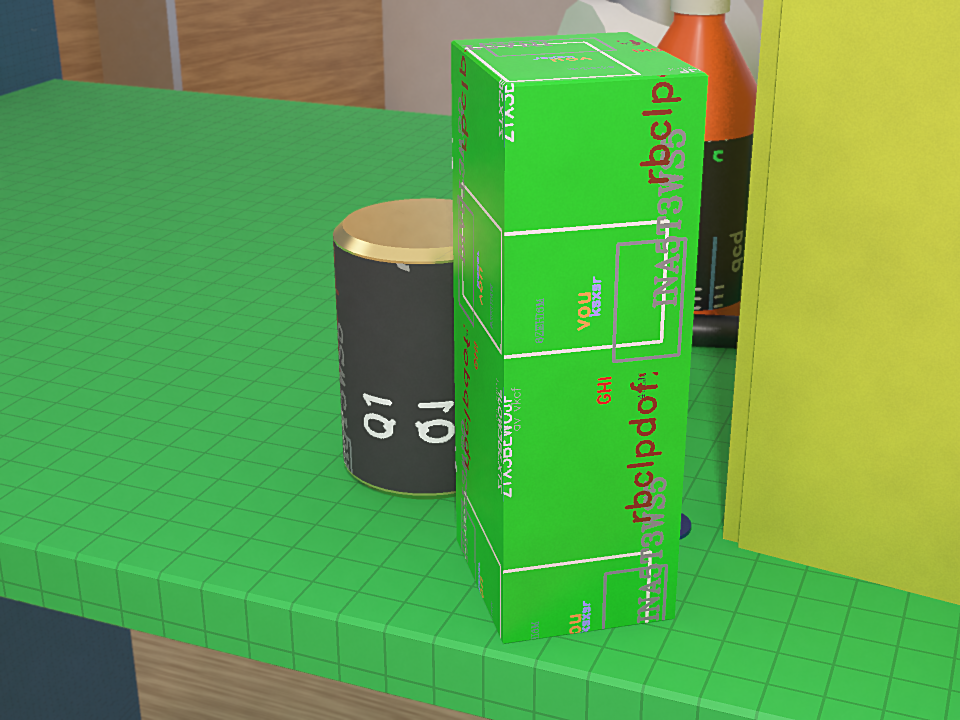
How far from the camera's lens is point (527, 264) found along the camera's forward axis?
0.429 m

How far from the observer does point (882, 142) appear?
46.0cm

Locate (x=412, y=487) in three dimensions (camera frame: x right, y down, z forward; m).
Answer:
(-0.028, 0.052, 0.572)

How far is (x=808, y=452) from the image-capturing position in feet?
1.684

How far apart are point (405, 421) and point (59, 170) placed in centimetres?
58.6

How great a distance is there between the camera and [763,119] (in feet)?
1.577

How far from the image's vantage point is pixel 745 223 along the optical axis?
0.729m

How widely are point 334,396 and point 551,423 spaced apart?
0.238 metres

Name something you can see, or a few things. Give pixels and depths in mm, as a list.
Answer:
- box (573, 323): 441 mm

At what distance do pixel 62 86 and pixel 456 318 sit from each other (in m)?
0.926

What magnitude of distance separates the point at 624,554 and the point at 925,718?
0.110m

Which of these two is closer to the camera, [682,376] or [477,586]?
[682,376]

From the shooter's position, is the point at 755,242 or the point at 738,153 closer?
the point at 755,242

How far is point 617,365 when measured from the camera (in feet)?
1.479

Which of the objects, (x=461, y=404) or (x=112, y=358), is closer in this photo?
(x=461, y=404)

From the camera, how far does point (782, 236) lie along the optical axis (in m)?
0.489

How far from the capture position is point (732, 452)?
533 mm

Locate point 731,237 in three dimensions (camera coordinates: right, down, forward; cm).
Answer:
(13.1, -6.4, 72.3)
